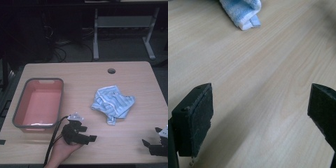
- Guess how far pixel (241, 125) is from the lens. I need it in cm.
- 13.6 centimeters
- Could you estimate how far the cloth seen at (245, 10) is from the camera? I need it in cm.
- 17.4 centimeters
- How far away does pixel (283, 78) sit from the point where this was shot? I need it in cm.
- 18.1 centimeters
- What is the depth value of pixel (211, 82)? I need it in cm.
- 14.1 centimeters
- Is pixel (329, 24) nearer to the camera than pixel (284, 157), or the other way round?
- Pixel (284, 157)
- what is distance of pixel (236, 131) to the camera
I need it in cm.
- 13.1 centimeters
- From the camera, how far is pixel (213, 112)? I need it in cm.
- 13.0 centimeters
